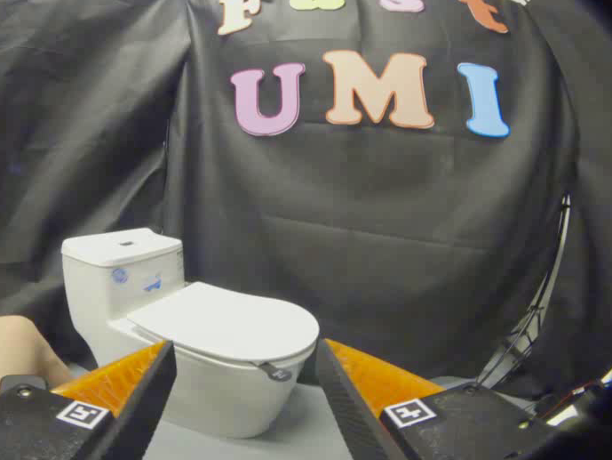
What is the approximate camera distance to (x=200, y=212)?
990mm

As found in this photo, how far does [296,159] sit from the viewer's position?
89.6 cm

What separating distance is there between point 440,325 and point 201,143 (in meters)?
1.120

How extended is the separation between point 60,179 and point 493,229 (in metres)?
1.320

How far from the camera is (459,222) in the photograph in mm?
795

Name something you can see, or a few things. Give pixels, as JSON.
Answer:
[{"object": "white toilet", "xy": [212, 390]}]

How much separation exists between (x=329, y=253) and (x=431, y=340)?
1.674ft

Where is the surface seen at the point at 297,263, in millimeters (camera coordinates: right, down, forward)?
(-27, 125, 925)

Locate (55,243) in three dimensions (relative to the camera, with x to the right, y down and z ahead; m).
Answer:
(-0.701, 0.056, 0.581)

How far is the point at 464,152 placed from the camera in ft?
2.519

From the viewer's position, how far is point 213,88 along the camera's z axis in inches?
36.63

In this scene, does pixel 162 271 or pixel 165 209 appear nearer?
pixel 162 271

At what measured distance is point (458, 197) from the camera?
788 millimetres

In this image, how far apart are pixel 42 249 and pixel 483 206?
51.70 inches

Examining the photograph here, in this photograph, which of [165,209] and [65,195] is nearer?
[65,195]

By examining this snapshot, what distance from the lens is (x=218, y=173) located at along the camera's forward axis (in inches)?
37.83

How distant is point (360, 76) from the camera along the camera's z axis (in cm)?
81.1
